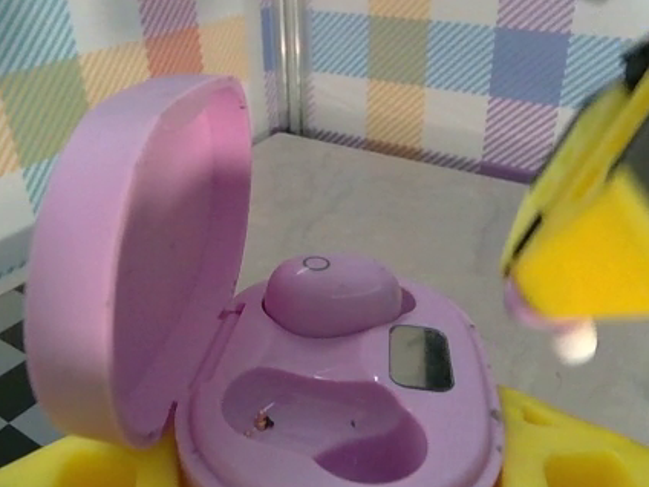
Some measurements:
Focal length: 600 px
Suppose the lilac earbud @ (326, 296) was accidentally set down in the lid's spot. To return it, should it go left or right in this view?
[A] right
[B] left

[A]

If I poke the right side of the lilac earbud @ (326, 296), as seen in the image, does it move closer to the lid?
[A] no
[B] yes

[B]

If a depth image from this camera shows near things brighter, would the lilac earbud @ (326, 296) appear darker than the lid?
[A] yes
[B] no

[A]

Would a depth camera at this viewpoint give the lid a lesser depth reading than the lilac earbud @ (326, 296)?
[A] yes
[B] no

[A]

